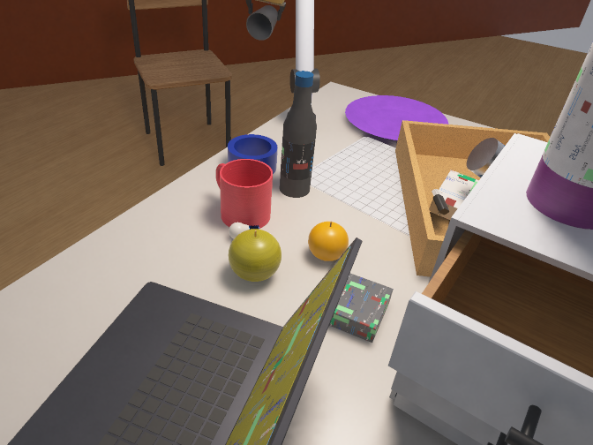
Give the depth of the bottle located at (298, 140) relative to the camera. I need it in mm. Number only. 847
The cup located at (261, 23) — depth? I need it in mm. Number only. 1549
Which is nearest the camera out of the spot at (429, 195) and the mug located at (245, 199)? mug located at (245, 199)
